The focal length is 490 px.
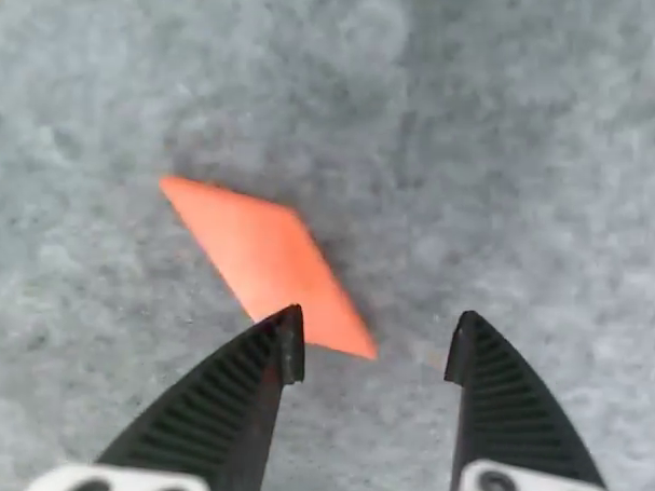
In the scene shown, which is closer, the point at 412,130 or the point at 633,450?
the point at 412,130

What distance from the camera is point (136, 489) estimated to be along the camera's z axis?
7.1cm

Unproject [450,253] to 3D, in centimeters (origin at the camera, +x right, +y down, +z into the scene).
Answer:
(3.6, 0.2, 14.3)

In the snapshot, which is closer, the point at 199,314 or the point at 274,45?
the point at 274,45

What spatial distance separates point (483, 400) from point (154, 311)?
10.0 centimetres

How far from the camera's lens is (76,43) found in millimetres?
124

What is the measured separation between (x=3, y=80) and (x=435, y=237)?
124 millimetres

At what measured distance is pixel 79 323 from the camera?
15.1 cm

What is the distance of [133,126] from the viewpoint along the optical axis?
13.1 centimetres

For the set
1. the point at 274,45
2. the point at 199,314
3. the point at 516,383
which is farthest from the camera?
the point at 199,314

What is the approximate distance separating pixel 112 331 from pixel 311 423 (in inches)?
2.74

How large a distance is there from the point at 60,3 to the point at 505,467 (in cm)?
14.0

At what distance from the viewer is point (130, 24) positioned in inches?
4.84

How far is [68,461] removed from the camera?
0.167 meters

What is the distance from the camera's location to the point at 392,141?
132mm

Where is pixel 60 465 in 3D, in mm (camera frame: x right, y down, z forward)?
(-90, 75, 167)

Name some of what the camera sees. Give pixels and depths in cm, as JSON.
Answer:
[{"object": "orange parallelogram", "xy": [268, 262], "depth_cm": 14.3}]

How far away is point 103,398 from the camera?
0.521 feet
